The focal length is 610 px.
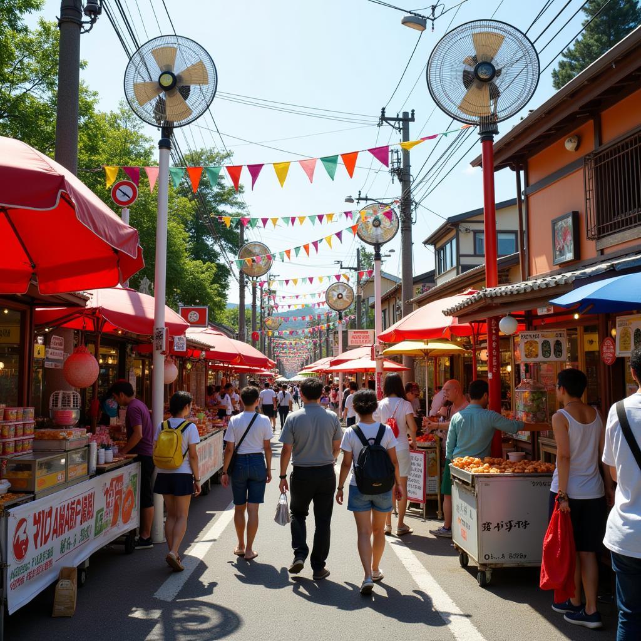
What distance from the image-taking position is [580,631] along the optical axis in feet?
16.3

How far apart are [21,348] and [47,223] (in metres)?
3.06

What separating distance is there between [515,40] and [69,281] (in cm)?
707

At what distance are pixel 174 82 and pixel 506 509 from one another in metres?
7.10

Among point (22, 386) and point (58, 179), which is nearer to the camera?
point (58, 179)

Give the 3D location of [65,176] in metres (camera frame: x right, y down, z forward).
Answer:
(-1.83, -1.03, 4.42)

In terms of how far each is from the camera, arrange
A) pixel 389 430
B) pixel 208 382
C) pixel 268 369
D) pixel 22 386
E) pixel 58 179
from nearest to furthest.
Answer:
pixel 58 179, pixel 389 430, pixel 22 386, pixel 268 369, pixel 208 382

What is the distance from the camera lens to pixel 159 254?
329 inches

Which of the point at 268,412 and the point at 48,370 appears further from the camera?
the point at 268,412

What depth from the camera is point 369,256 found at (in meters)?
71.6

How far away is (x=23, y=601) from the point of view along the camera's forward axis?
4.88m

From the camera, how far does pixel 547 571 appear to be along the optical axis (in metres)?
5.26

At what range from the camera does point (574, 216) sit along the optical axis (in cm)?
933

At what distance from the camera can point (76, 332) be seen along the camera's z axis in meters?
13.2

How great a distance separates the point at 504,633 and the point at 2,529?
4.00 meters

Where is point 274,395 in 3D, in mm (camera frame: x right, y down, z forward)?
(-2083, 3387, 27812)

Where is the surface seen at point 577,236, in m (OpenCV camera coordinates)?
(3.91, -1.27, 9.35)

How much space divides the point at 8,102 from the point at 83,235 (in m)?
14.8

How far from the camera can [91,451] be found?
6.59 m

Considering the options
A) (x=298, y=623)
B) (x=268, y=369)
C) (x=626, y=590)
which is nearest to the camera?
(x=626, y=590)

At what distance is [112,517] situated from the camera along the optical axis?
700 centimetres

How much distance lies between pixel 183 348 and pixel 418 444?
421 cm

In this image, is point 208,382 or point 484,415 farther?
point 208,382
